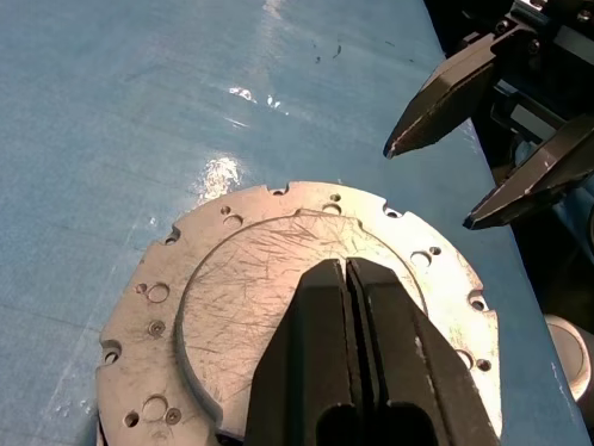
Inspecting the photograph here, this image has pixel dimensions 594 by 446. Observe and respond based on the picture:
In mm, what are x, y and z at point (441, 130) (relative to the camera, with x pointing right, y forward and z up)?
(50, 160, 32)

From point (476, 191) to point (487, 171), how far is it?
3.1cm

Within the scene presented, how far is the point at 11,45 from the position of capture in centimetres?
21.0

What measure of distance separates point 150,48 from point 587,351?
29.1 cm

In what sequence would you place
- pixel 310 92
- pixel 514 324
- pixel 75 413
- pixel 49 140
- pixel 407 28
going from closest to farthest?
pixel 75 413
pixel 49 140
pixel 514 324
pixel 310 92
pixel 407 28

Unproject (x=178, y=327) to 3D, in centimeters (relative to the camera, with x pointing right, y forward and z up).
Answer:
(-2.4, 9.5, -2.1)

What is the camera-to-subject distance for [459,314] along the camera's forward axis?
4.19 inches

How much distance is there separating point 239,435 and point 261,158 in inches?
6.28

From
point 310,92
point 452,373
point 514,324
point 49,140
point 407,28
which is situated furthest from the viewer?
point 407,28

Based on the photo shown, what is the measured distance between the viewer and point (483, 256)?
240mm

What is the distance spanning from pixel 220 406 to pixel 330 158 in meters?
0.177

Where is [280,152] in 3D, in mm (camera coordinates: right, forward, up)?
(-8, 233, 35)

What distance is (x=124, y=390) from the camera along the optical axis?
0.088 meters

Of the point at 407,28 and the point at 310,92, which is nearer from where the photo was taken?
the point at 310,92

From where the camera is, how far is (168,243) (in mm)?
113

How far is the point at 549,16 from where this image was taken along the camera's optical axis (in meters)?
0.151

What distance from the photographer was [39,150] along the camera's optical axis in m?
0.180

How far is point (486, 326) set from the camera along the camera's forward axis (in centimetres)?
10.5

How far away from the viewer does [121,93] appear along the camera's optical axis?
21.6 centimetres

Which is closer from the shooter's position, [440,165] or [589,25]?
[589,25]

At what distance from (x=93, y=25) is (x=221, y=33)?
0.244 feet

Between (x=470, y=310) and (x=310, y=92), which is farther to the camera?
(x=310, y=92)

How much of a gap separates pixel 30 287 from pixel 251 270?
0.279 feet
